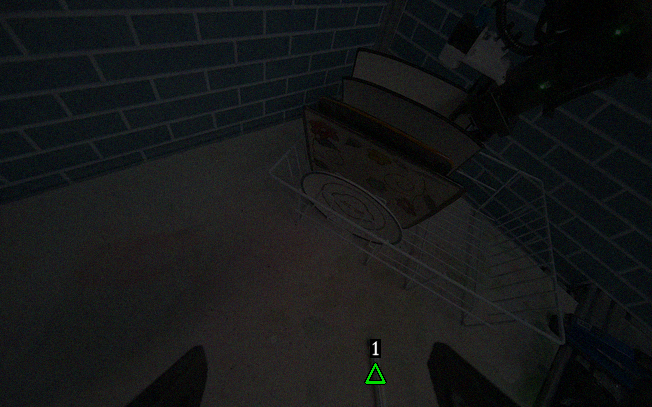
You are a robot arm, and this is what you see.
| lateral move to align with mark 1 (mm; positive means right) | 87 |
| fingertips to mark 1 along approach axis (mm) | 141 |
